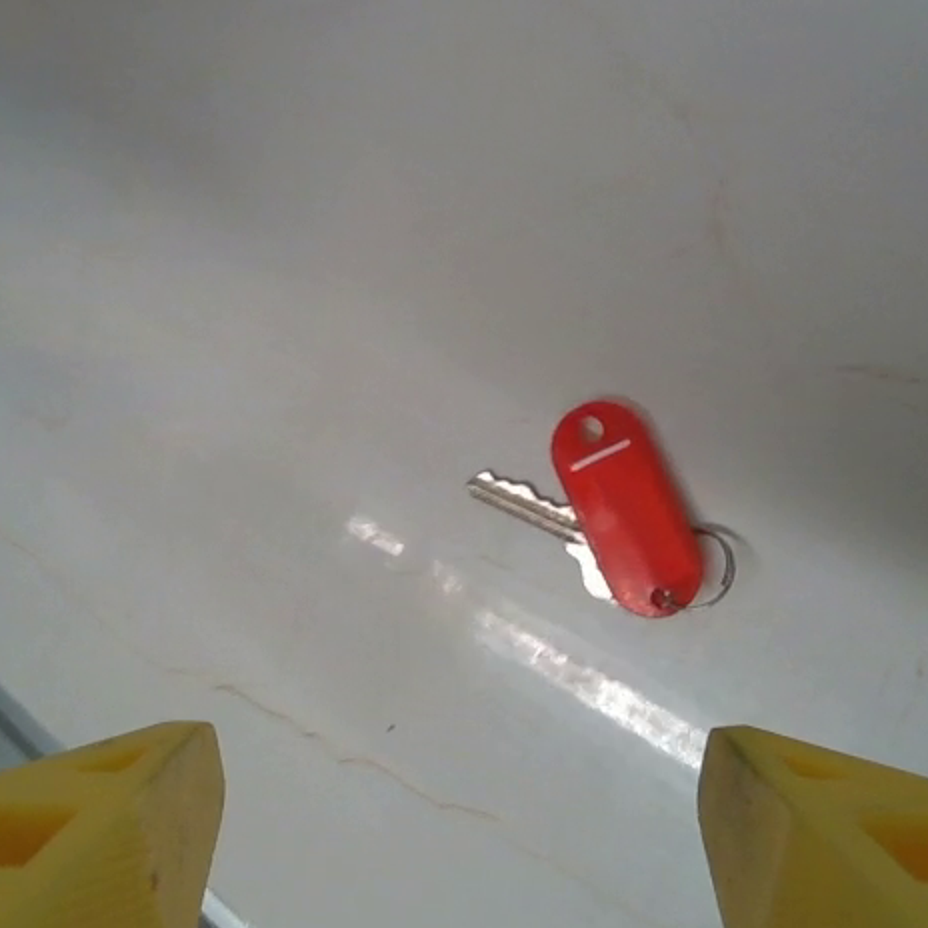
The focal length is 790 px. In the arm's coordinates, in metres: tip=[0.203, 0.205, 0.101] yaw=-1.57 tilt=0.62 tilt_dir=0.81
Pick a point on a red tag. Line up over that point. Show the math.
Red tag: pixel (625, 511)
Where the gripper would land: (641, 618)
Error right in the picture ≈ -0.004 m
Error up in the picture ≈ 0.023 m
Picture right, in the arm's axes = (cos(yaw), sin(yaw)) = (cos(-1.57), sin(-1.57)) = (0.001, -1.000)
Picture up, in the arm's axes = (-sin(yaw), cos(yaw)) = (1.000, 0.001)
Move = error right × picture right + error up × picture up = -0.004 × (0.001, -1.000) + 0.023 × (1.000, 0.001) = (0.023, 0.004) m
Target = tip + move = (0.203, 0.205) + (0.023, 0.004) = (0.226, 0.209) m
Distance to move = √(0.023² + 0.004²) = 0.023 m
Lined up before the move (within 0.02 m)? 0.023 ≥ 0.02, so no
